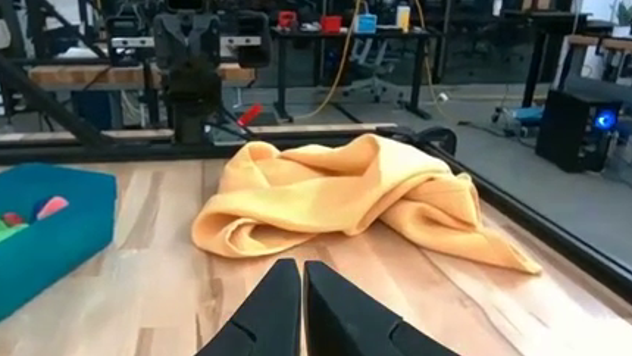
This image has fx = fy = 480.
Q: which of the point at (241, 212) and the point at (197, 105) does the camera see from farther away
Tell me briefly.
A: My answer is the point at (197, 105).
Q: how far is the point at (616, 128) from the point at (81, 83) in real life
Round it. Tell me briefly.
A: ~3.3 m
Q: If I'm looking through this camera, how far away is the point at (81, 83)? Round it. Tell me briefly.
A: I'd say 1.6 m.
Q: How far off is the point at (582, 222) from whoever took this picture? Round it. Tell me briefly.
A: Somewhere near 2.7 m.
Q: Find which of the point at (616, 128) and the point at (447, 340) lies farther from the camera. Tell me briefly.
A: The point at (616, 128).
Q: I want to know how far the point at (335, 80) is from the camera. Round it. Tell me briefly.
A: About 4.9 m.
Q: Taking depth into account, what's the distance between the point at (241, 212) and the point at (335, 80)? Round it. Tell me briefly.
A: Around 4.5 m, point to point.
